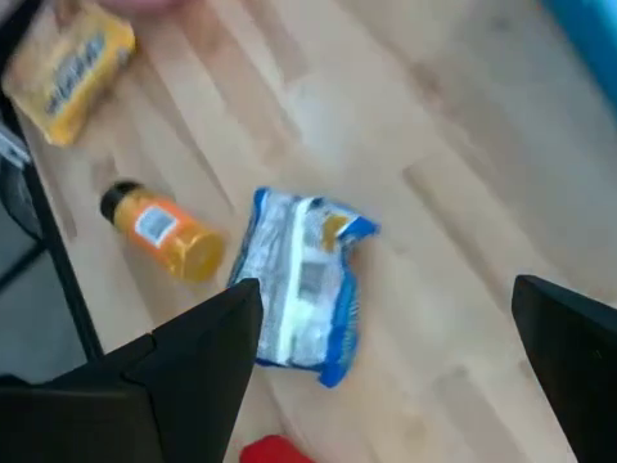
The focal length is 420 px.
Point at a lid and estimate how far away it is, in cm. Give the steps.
Pixel: (122, 187)
Edges: (103, 214), (131, 180)
Size in the image = √((131 - 103)² + (214 - 180)²) = 44 px
Actual size ≈ 3.7 cm
Depth = focal length · actual size / size in the image = 420 · 3.7 / 44 = 35.3 cm
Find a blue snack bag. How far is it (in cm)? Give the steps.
Pixel: (305, 230)
Edges: (282, 367), (314, 197)
Size in the image = √((314 - 282)² + (367 - 197)²) = 173 px
Actual size ≈ 12.1 cm
Depth = focal length · actual size / size in the image = 420 · 12.1 / 173 = 29.4 cm
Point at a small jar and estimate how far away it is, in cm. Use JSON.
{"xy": [176, 238], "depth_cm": 32.5}
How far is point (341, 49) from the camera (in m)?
0.353
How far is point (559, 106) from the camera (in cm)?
28.4
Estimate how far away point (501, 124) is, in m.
0.296
